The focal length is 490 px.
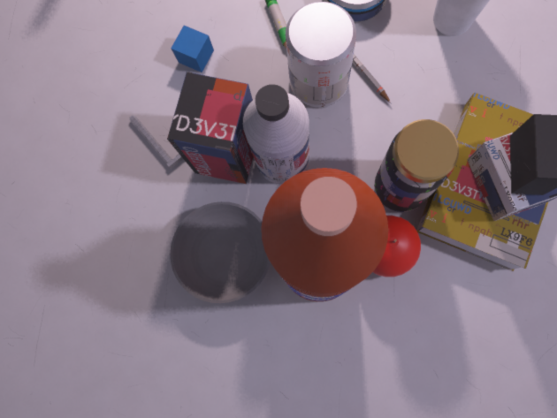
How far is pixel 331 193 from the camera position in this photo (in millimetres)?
260

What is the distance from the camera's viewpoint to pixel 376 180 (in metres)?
0.55

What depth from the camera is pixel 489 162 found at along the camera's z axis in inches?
19.31

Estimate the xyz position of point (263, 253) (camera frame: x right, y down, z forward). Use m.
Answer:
(-0.017, 0.050, 0.552)

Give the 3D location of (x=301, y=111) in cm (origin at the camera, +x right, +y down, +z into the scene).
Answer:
(2.2, -9.4, 46.9)

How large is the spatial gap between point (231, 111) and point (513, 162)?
0.928 ft

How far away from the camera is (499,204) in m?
0.50

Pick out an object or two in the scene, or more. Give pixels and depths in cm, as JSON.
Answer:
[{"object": "bowl", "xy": [219, 253], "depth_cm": 56.9}, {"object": "block", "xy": [193, 49], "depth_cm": 59.3}, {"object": "box", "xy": [540, 155], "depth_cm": 42.3}, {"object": "marker", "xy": [277, 17], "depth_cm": 61.8}]

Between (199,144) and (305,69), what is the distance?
0.14 metres

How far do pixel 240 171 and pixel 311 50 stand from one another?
14.7 centimetres

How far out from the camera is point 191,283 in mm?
546

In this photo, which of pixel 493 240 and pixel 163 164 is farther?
pixel 163 164

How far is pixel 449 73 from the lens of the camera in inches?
23.69

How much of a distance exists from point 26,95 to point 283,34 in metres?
0.33

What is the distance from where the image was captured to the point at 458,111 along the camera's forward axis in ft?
1.94

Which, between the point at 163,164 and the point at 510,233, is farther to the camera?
the point at 163,164

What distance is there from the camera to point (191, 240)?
56.6 centimetres
